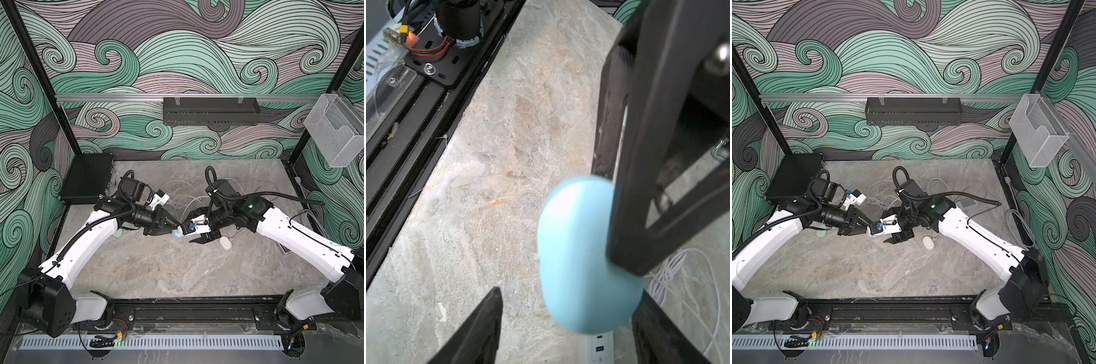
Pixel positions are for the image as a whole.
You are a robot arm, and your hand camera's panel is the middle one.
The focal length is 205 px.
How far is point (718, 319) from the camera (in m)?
0.393
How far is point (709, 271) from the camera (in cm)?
41.3
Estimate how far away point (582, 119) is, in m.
0.397
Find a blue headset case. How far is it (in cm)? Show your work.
Position in the image: (579, 253)
Endpoints: (560, 183), (606, 331)
Span in pixels = sqrt((606 - 560)**2 + (331 - 183)**2) = 155 px
Real span ~ 5.5 cm
Distance from the camera = focal length * real span / span in pixels = 205 * 5.5 / 155 = 7.3 cm
